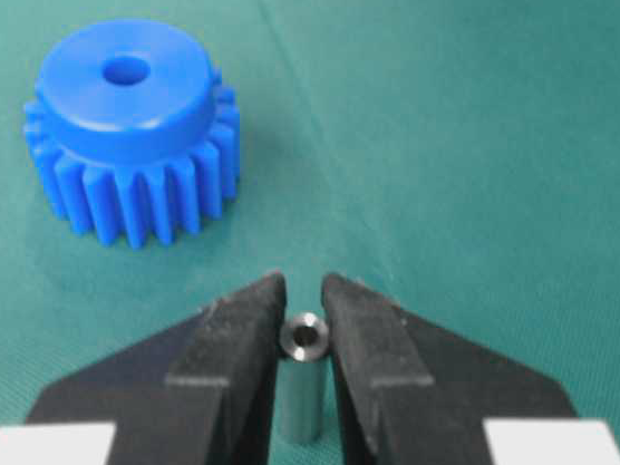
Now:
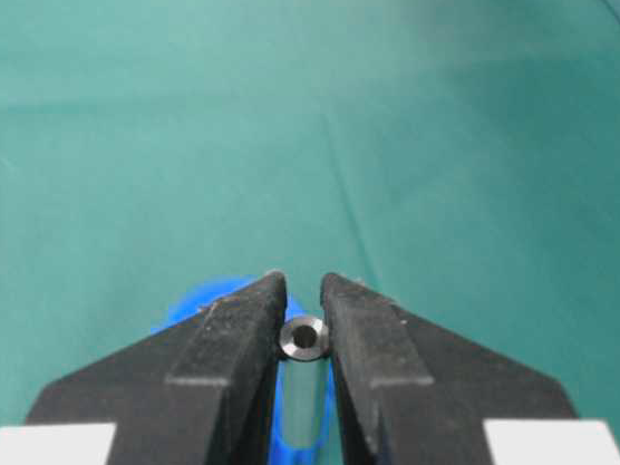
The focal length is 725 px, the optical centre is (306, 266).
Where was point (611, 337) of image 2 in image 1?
[539, 94]
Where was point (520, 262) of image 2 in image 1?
[441, 35]
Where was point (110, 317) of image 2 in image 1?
[1, 106]
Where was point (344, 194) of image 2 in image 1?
out of view
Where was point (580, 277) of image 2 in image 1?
[504, 45]
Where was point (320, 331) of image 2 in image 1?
moved
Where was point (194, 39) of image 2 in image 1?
out of view
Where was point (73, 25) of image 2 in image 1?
out of view
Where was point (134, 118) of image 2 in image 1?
out of view
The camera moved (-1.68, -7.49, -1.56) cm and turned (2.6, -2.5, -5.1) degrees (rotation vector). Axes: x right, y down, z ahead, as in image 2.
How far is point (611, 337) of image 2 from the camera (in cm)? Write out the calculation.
Match in image 1: (539, 94)
Lens distortion: small
Corrected for the turn = (539, 94) rotated by (-2.6, 2.5, 5.1) degrees = (585, 149)
Shift in y = 149 − 337 = -188 px
Pixels from centre = 149 − 266 = -117 px
Depth = (focal length × move down − pixels from centre × move ahead) ÷ shift = (725 × (-7.49) − (-117) × (-1.56)) ÷ (-188) = (-5430.25 − 182.52) ÷ (-188) = -5612.77 ÷ (-188) = 29.9 cm
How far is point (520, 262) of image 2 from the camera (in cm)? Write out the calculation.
Match in image 1: (441, 35)
Lens distortion: small
Corrected for the turn = (441, 35) rotated by (-2.6, 2.5, 5.1) degrees = (491, 83)
Shift in y = 83 − 262 = -179 px
Pixels from centre = 83 − 266 = -183 px
Depth = (focal length × move down − pixels from centre × move ahead) ÷ shift = (725 × (-7.49) − (-183) × (-1.56)) ÷ (-179) = (-5430.25 − 285.48) ÷ (-179) = -5715.73 ÷ (-179) = 31.9 cm
